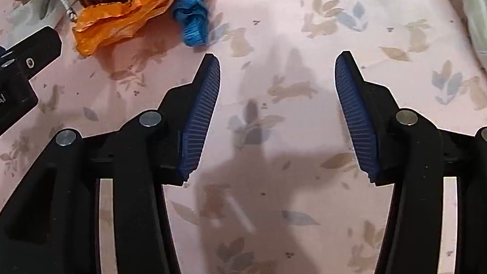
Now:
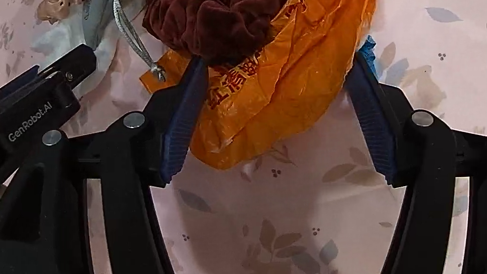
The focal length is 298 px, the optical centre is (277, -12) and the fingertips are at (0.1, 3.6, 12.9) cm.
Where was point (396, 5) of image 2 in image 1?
out of view
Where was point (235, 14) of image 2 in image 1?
out of view
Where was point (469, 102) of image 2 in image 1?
[273, 56]
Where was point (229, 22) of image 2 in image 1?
out of view
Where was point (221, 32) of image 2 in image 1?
out of view
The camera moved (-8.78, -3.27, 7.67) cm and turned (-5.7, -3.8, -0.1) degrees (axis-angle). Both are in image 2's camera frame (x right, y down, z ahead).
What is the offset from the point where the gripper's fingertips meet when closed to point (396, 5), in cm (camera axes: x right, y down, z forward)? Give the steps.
In image 1: out of view, so can't triangulate
Estimated depth ≈ 15.8 cm
Right of the camera ≈ 6.7 cm
Down from the camera ≈ 1.0 cm
Offset = (right, down, depth) - fingertips = (6.7, 1.0, 15.8) - (0.1, 3.6, 12.9) = (6.6, -2.6, 2.9) cm
Between the fingers? no
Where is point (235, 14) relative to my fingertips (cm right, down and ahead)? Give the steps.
In image 1: out of view, so can't triangulate
Estimated depth ≈ 12.6 cm
Right of the camera = (x - centre x) × depth / focal length = (235 - 277) × 12.6 / 298 = -1.8 cm
Down from the camera = (y - centre y) × depth / focal length = (14 - (-12)) × 12.6 / 298 = 1.1 cm
Offset = (right, down, depth) - fingertips = (-1.8, 1.1, 12.6) - (0.1, 3.6, 12.9) = (-1.9, -2.5, -0.3) cm
Between the fingers? no
